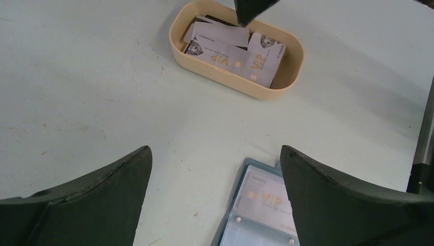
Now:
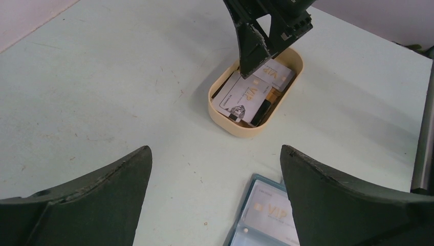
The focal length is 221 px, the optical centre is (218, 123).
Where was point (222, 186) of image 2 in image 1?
[212, 173]
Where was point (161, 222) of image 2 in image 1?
[148, 216]
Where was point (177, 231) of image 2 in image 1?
[166, 224]
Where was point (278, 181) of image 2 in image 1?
[272, 164]
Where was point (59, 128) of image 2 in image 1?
[24, 119]
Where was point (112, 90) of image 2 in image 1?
[82, 71]
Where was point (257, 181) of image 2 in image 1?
[249, 166]
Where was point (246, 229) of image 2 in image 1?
[239, 218]
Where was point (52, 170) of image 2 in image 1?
[23, 167]
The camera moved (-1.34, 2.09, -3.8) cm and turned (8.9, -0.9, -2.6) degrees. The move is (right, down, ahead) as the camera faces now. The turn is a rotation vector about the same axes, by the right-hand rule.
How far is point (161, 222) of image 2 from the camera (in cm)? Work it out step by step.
Same point in image 1: (148, 216)
Lens distortion: small
With the camera's turn undone = (148, 216) rotated by (-8.9, 0.9, 2.6) degrees = (141, 255)
Parallax in y = 255 - 222 = 33 px
Pixels from centre = 255 - 123 = 132 px
Depth = (focal length * move down - pixels from centre * move ahead) / parallax = (221 * 2.09 - 132 * (-3.8)) / 33 = (461.89 - (-501.6)) / 33 = 963.49 / 33 = 29.2 cm
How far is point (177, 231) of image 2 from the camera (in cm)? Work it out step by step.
Same point in image 1: (166, 224)
Lens distortion: small
With the camera's turn undone = (166, 224) rotated by (-8.9, 0.9, 2.6) degrees = (159, 266)
Parallax in y = 266 - 231 = 35 px
Pixels from centre = 266 - 123 = 143 px
Depth = (focal length * move down - pixels from centre * move ahead) / parallax = (221 * 2.09 - 143 * (-3.8)) / 35 = (461.89 - (-543.4)) / 35 = 1005.29 / 35 = 28.7 cm
